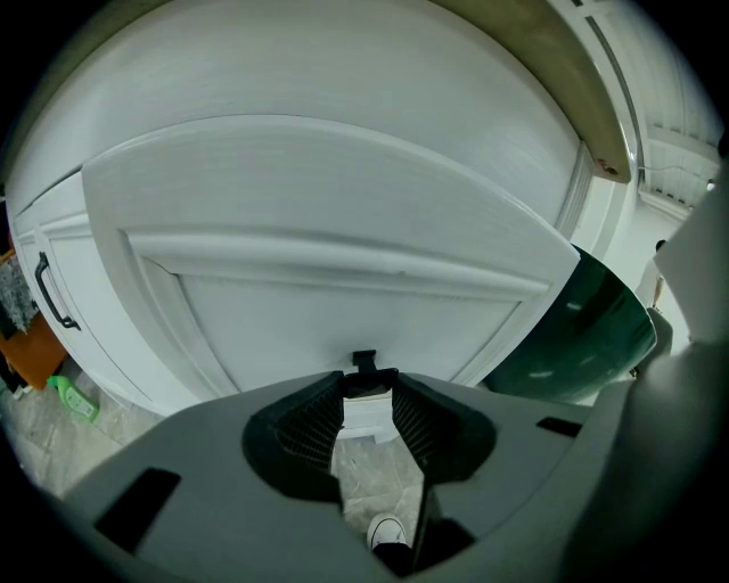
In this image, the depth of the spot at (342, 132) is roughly 2.1 in.
